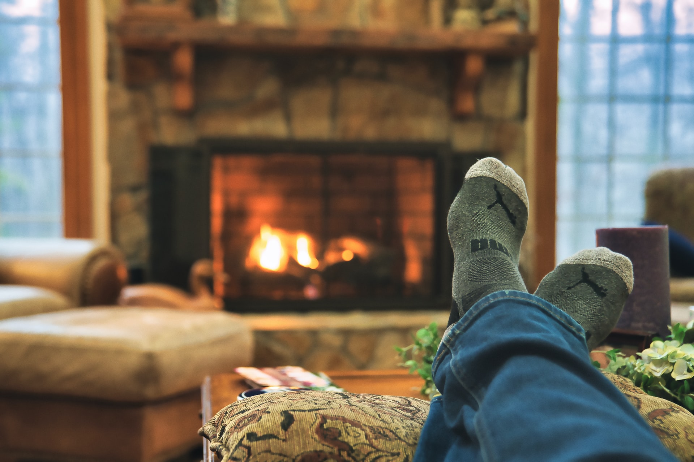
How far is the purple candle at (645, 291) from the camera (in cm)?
79.9
